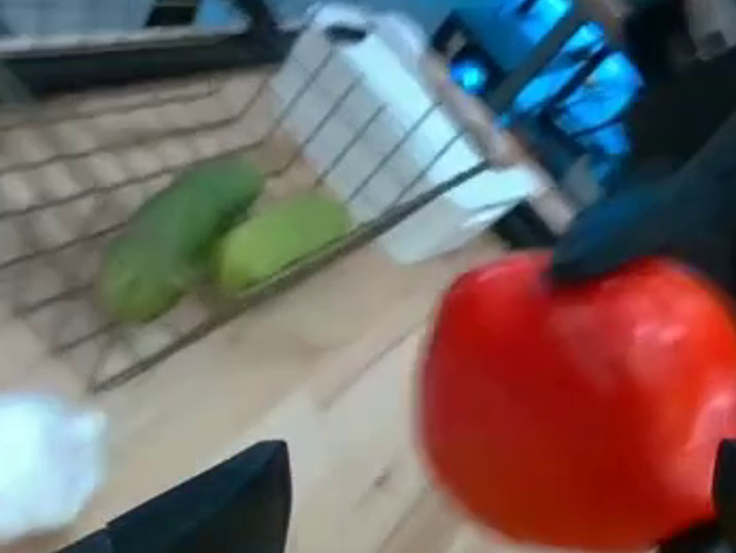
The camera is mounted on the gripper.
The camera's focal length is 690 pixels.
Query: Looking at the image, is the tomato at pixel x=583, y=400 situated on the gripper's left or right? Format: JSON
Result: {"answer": "right"}
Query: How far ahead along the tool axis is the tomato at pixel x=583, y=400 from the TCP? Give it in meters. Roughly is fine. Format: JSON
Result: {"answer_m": 0.03}
